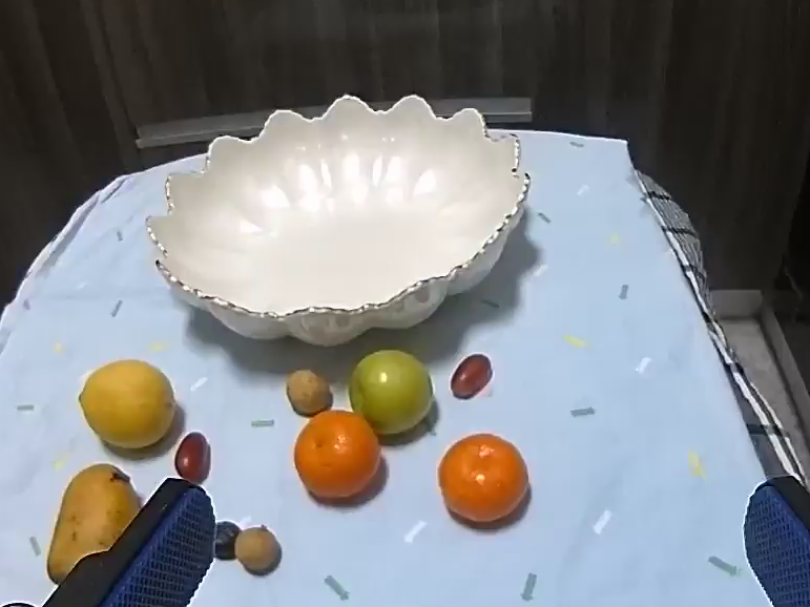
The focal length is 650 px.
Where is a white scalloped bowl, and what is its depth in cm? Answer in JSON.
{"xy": [320, 231], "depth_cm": 51.5}
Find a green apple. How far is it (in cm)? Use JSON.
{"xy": [391, 388], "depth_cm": 34.4}
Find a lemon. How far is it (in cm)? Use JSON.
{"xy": [128, 397], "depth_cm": 33.3}
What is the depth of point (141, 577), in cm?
7.9
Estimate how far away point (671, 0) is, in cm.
72.6
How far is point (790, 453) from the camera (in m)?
0.343
